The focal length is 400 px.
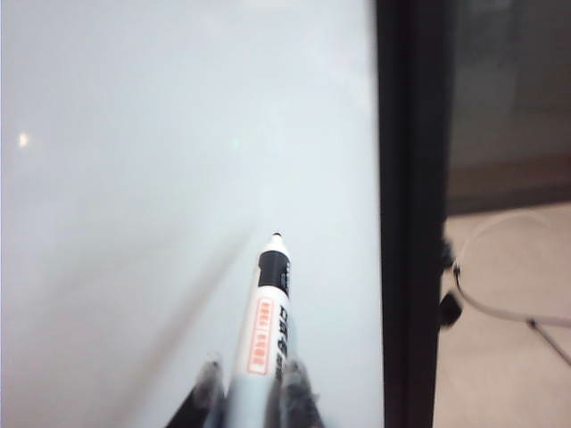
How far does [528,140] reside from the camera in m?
2.006

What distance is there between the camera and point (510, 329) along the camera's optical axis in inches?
56.38

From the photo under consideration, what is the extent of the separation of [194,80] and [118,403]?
0.258 meters

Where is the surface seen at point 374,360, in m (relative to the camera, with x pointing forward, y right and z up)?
(0.310, 0.064, -0.113)

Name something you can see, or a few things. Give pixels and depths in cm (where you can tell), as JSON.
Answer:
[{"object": "pen", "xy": [270, 308]}, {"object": "whiteboard", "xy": [161, 160], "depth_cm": 23.9}]

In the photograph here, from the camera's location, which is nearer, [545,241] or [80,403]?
[80,403]

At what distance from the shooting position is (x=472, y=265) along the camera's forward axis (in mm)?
1692

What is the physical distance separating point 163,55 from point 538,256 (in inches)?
76.49

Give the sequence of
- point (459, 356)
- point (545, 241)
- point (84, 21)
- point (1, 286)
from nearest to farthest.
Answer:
1. point (84, 21)
2. point (1, 286)
3. point (459, 356)
4. point (545, 241)

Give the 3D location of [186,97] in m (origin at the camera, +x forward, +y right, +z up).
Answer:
(0.225, -0.058, 0.064)

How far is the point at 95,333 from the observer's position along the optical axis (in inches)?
11.48

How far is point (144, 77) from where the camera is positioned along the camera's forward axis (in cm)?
22.0

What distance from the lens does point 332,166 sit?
24.3cm

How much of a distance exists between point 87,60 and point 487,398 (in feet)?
4.445

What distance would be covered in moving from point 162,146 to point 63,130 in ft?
0.180

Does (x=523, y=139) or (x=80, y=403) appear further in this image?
(x=523, y=139)

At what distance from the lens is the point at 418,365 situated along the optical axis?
29.6 cm

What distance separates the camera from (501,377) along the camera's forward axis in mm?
1263
